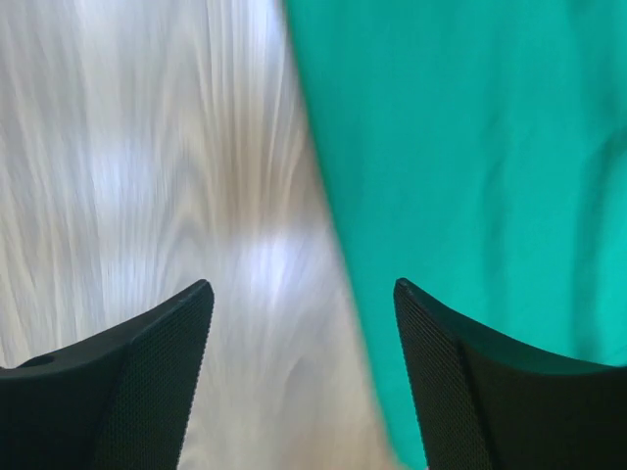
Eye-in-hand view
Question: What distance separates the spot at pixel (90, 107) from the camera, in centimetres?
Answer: About 16.8 centimetres

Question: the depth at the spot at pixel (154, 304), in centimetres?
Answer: About 20.5 centimetres

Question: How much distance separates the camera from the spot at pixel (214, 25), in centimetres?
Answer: About 16.6 centimetres

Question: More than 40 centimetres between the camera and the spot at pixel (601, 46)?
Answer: No

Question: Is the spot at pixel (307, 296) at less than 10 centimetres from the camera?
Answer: No

